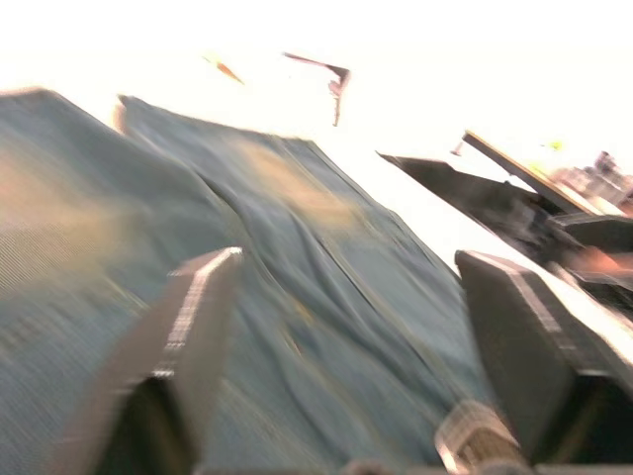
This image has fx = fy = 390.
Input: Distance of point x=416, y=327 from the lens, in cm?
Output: Roughly 30.9 cm.
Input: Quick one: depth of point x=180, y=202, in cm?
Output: Maybe 27.5 cm.
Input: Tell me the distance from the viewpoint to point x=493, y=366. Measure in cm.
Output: Depth: 8.4 cm.
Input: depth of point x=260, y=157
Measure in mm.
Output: Approximately 436 mm.
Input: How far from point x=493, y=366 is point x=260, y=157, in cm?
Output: 38.5 cm or so.
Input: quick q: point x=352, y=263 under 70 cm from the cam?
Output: Yes.
